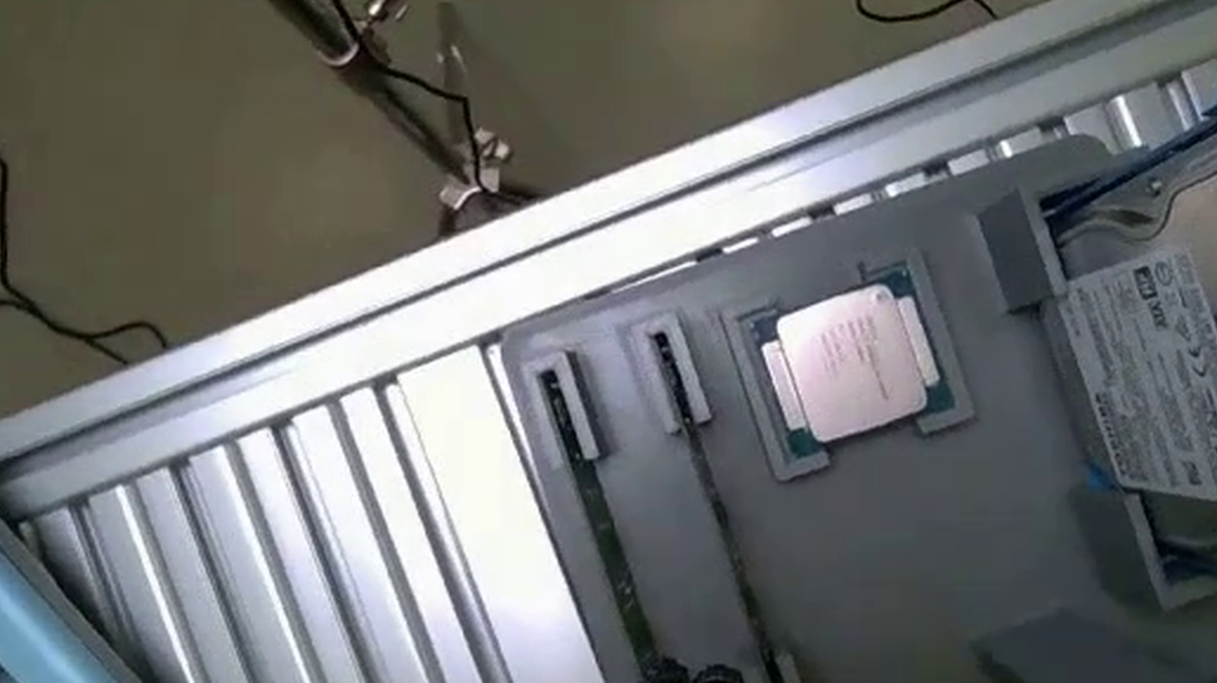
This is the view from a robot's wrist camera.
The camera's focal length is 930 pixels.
1. Is the square silver processor at (847, 346) nearer the camera than the hard drive at (1211, 334), or is it the reverse?
The hard drive
2. Let me know whether the square silver processor at (847, 346) exceeds 2 centimetres in width.
Yes
3. What's the distance between the hard drive at (1211, 334) and the square silver processor at (847, 346)? Give it in centimeters. A rough figure will do. Say it as you would aloud.
Ten centimetres
